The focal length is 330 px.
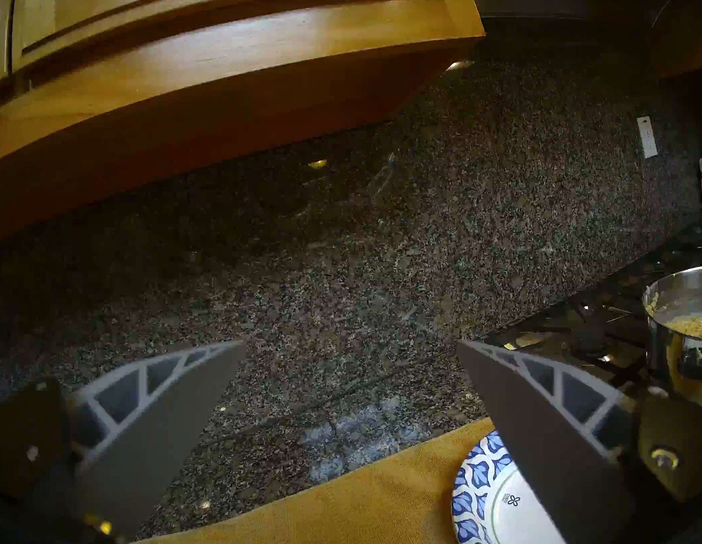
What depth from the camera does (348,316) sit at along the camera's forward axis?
584 mm

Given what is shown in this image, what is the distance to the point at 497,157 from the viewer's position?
0.623m

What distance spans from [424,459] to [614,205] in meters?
0.762

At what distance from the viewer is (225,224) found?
515 mm

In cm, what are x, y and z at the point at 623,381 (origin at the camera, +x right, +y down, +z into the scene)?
(33.9, 13.9, 35.7)

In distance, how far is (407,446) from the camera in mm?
434

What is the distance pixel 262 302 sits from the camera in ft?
1.788

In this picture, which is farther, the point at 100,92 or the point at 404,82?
the point at 404,82

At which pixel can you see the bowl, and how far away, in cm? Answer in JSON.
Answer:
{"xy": [474, 503], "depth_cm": 28.2}

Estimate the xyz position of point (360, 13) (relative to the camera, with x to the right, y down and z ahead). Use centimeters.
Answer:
(0.9, -23.2, 26.2)

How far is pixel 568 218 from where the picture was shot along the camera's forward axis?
687 millimetres

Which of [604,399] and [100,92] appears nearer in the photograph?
[604,399]

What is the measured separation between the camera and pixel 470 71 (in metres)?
0.586

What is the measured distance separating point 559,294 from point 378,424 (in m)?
0.511

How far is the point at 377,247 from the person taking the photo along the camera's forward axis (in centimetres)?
58.3

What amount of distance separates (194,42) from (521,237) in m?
0.657

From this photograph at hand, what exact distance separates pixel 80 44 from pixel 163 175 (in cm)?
28.0

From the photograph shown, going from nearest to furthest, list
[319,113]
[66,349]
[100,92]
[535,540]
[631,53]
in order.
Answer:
[100,92] → [535,540] → [319,113] → [66,349] → [631,53]
